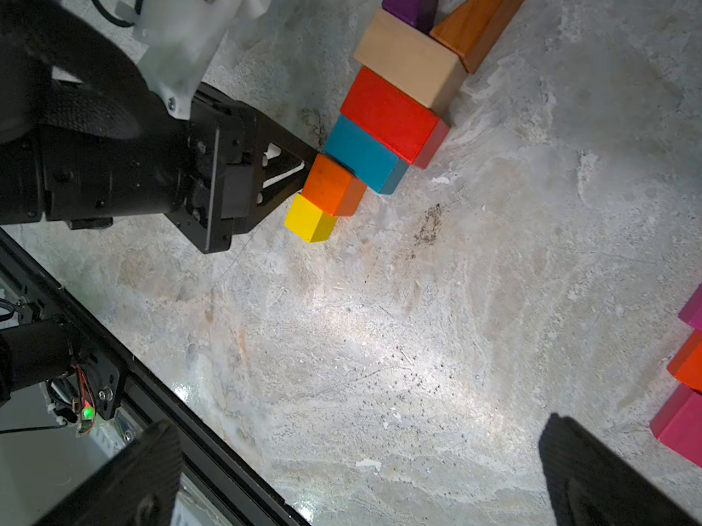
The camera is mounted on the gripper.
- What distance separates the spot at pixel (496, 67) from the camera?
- About 21.7 centimetres.
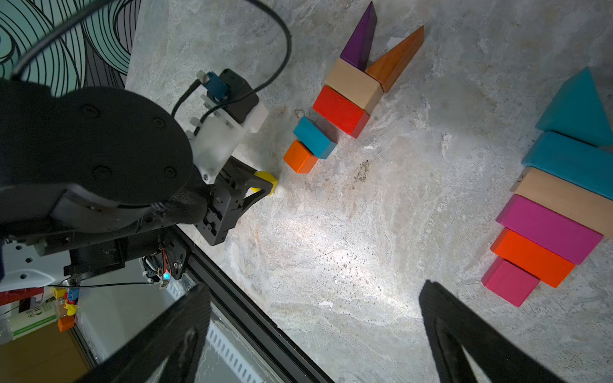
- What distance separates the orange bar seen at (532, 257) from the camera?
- About 19.0 centimetres.
